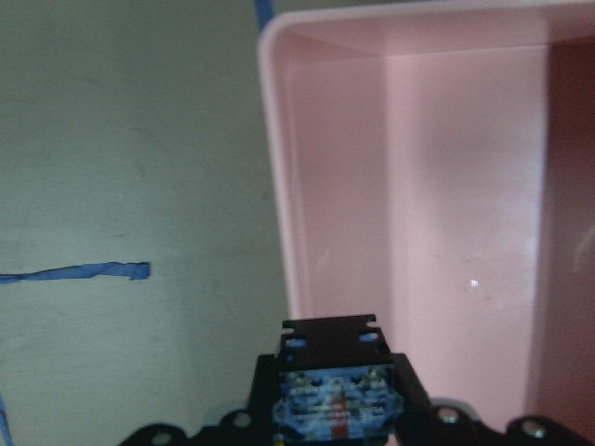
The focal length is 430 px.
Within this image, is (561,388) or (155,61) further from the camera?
(561,388)

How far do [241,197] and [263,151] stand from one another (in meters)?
0.03

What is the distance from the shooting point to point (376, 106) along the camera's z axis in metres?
0.26

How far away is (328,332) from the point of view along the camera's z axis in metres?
0.14

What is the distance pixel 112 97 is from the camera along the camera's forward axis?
25.8cm

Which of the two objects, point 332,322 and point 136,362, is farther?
point 136,362

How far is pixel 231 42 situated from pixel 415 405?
0.709 feet

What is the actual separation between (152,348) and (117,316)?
34mm

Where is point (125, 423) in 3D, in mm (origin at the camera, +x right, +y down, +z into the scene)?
(-129, 148, 321)

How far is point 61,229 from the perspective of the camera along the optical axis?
27.9cm

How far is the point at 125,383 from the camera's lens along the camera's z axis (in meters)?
0.31

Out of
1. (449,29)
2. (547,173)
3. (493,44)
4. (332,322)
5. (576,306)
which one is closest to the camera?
(332,322)

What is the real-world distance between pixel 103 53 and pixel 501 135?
0.24 meters

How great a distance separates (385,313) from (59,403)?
0.25m

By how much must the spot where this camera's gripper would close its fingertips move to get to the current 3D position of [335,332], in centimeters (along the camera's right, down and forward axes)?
(0.0, -2.2, -1.7)

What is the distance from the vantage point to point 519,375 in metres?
0.32

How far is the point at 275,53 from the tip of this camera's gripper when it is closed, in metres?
0.14

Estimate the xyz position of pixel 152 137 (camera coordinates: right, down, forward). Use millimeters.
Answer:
(-89, -53, 265)

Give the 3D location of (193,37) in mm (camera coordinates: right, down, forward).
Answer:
(-61, -109, 250)

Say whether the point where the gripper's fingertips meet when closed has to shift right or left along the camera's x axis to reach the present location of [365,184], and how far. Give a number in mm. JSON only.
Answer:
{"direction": "right", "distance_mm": 30}

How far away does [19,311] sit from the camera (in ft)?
0.96

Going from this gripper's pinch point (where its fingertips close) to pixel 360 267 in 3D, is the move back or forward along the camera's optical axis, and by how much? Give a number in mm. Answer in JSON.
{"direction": "forward", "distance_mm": 127}

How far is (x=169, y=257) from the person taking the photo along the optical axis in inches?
11.28

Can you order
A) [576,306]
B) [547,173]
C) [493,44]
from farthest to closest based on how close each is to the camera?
[576,306], [547,173], [493,44]

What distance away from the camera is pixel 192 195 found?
0.28m

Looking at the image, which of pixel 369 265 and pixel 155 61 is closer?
pixel 155 61

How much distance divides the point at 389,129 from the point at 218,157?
0.11 metres
